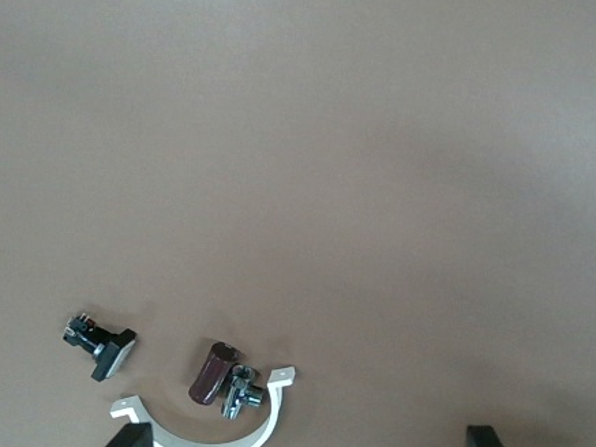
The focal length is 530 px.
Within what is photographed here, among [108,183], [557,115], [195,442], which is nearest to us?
[557,115]

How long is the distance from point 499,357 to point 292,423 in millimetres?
235

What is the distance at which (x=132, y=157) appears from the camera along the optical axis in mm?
497

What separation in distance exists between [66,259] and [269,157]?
226mm

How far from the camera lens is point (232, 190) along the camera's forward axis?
19.63 inches

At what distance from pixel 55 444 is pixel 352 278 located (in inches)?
15.37

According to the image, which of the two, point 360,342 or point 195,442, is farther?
point 195,442

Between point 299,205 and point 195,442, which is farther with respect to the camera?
point 195,442

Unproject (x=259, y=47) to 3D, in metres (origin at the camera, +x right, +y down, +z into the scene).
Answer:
(-0.031, -0.149, 0.460)

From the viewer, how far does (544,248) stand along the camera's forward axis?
491 mm

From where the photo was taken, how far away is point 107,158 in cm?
50.0

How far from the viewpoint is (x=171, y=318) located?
1.782 ft

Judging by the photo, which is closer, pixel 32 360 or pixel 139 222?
pixel 139 222

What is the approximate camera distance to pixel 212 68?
0.47 meters

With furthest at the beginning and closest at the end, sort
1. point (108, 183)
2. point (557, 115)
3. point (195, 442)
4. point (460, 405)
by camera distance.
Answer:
point (195, 442)
point (460, 405)
point (108, 183)
point (557, 115)

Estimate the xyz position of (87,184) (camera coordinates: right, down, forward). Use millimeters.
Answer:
(-193, -35, 509)

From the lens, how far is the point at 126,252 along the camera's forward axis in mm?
526

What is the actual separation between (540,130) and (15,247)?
19.92 inches

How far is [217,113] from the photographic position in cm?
47.9

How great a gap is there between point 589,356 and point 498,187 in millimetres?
215

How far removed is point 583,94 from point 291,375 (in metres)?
0.38

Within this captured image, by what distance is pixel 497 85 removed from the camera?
0.45 meters

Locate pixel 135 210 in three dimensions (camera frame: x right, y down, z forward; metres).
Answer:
(-0.152, -0.011, 0.512)
